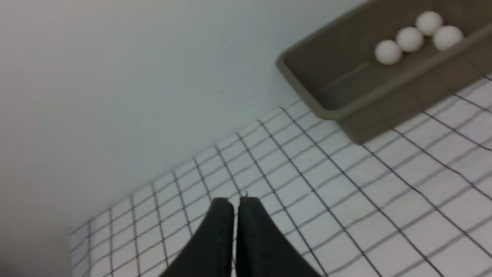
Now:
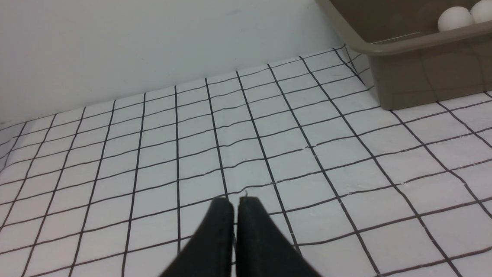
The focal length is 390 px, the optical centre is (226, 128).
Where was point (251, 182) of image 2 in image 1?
hidden
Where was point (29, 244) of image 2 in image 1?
out of view
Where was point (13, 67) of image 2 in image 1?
[68, 187]
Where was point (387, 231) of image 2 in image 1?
[381, 247]
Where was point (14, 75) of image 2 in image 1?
[71, 193]
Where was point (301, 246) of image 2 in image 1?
[330, 274]
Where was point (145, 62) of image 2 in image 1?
[166, 150]
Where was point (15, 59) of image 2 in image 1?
[69, 181]
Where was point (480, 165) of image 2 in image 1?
[432, 178]
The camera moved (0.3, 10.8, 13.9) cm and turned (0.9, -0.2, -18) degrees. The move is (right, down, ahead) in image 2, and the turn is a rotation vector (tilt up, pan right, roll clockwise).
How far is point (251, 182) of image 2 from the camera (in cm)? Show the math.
Match in image 1: hidden, so can't triangulate
Depth ≈ 37.5 cm
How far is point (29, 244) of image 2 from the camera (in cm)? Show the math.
Match in image 1: out of view, so can't triangulate
Depth ≈ 37.4 cm
